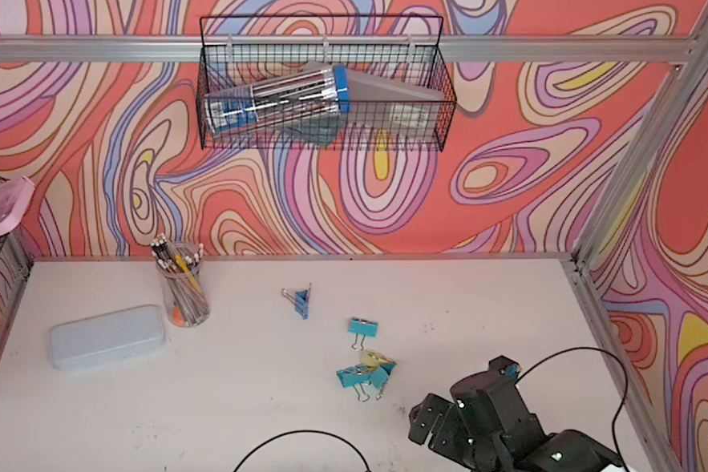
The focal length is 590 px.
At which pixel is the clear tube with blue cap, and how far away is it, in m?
(321, 93), 0.794 m
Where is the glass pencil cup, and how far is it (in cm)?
(186, 289), 105.4 cm
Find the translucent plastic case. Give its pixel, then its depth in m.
(107, 337), 1.086 m
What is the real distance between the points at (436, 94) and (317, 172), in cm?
32.3
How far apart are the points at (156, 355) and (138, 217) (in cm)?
29.6
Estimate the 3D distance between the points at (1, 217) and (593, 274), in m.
1.15
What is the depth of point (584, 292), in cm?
121.3
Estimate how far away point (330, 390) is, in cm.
102.2
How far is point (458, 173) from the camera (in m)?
1.12
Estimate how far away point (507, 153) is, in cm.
108.0
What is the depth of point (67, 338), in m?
1.08
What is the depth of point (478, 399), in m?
0.62
